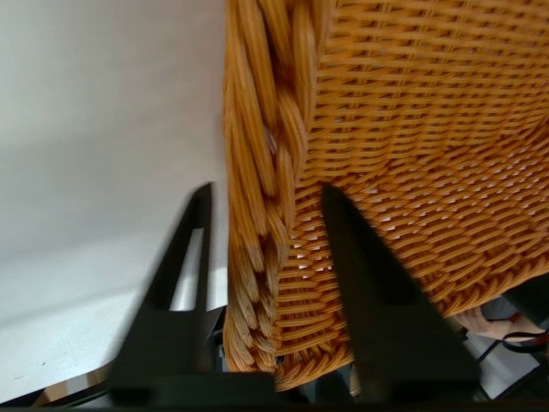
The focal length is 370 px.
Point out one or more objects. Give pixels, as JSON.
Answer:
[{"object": "basket", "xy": [444, 171]}]

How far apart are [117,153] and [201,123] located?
3.8 centimetres

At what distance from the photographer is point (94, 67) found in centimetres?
12.7

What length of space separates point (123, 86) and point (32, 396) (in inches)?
8.49

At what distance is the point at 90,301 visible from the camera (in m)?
0.196

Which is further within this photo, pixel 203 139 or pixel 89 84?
pixel 203 139

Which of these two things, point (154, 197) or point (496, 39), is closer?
point (154, 197)

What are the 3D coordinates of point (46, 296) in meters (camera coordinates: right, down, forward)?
(-0.118, 0.046, 0.179)

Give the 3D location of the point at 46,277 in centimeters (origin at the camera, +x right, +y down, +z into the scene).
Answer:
(-11.3, 3.6, 17.2)

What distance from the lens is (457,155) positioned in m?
0.234

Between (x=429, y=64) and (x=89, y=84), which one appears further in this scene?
(x=429, y=64)

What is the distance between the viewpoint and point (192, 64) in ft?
0.470

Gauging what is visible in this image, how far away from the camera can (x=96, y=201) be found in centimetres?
16.0

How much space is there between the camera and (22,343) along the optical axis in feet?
0.627

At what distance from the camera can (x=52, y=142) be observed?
0.135 metres

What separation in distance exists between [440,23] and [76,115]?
0.161 metres

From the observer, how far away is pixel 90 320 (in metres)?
0.205

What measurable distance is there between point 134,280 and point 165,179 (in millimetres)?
68
